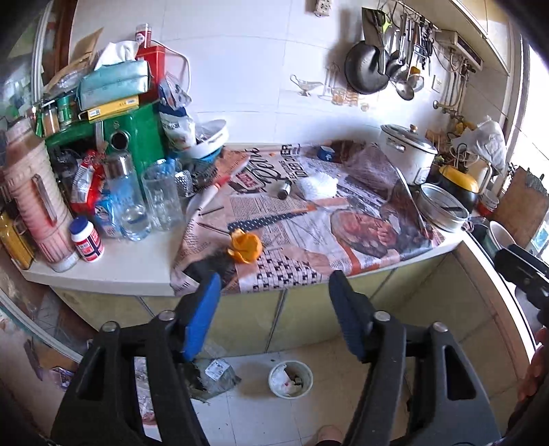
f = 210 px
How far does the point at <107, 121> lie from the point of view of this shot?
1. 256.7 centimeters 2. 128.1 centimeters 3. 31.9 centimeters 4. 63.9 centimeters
3. 31.9 centimeters
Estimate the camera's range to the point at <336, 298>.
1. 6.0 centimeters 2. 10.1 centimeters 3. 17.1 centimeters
2. 10.1 centimeters
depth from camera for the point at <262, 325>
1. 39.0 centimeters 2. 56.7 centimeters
2. 56.7 centimeters
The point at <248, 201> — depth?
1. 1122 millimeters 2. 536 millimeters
2. 536 millimeters
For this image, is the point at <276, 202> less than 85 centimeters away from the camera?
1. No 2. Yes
2. Yes
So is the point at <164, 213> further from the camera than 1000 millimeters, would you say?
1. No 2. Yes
1. No
